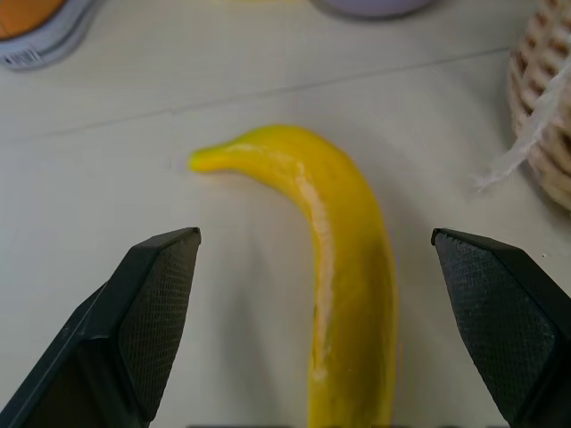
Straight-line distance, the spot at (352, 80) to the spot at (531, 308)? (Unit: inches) 6.8 in
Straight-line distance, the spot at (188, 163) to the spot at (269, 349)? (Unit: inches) 4.1 in
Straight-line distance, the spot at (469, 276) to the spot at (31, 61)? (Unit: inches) 14.0 in
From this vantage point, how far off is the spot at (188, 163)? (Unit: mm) 184 mm
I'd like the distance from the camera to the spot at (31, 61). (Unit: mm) 288 mm
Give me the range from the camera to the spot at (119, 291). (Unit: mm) 65 mm
